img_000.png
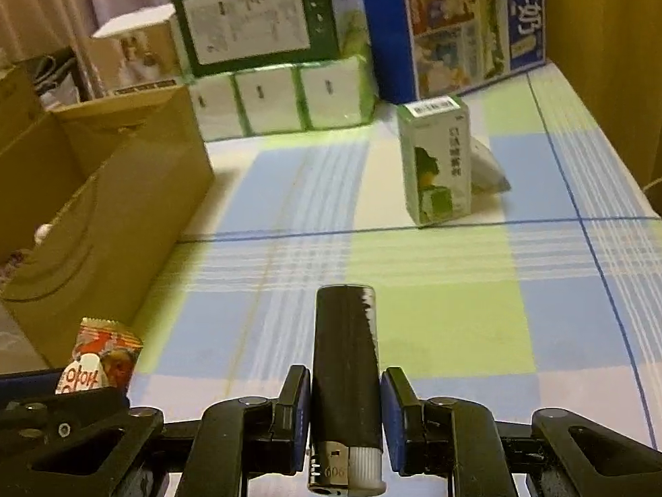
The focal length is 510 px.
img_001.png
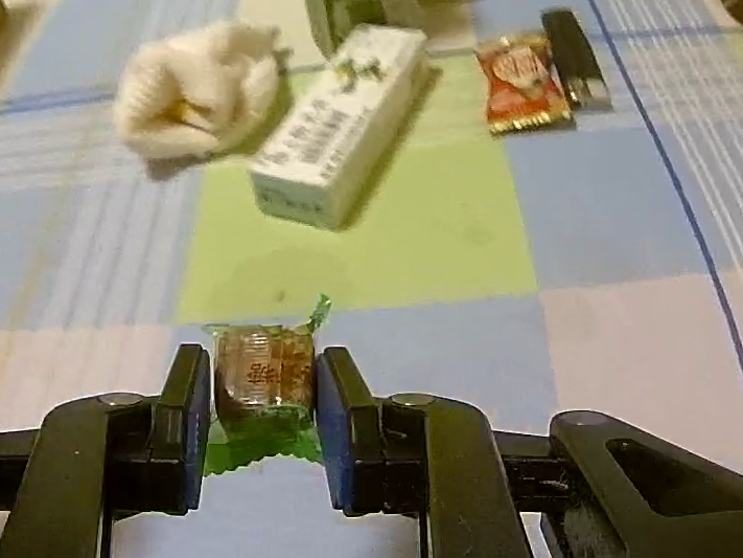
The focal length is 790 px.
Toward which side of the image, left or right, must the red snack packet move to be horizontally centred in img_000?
Right

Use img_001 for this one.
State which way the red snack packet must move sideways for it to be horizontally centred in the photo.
Left

